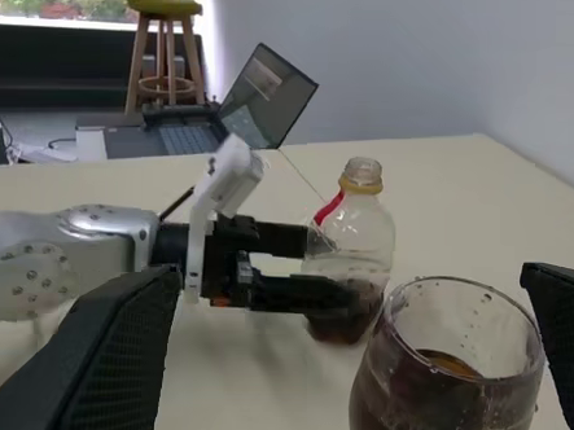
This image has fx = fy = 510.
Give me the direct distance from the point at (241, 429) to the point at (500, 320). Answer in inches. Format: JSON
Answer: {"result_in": 8}
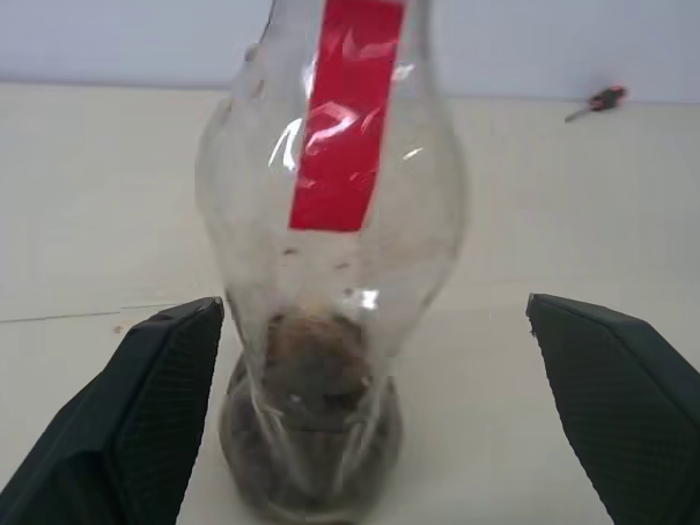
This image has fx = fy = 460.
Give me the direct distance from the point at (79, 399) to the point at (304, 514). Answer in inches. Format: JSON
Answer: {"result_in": 4}
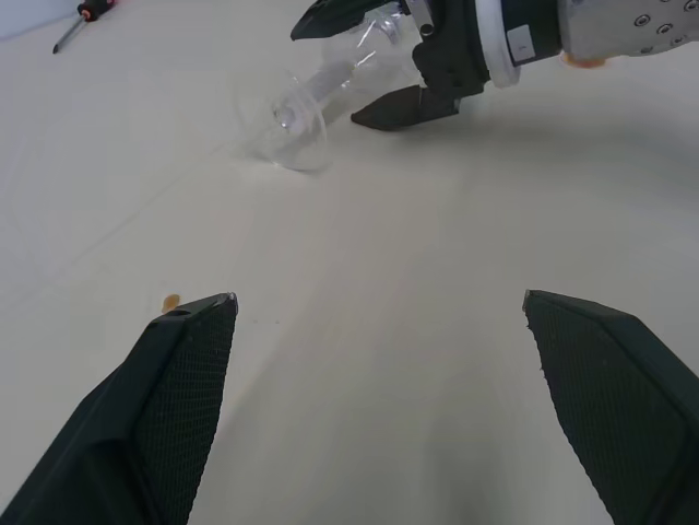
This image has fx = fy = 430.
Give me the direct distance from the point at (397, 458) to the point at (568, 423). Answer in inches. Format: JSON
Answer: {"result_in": 3}
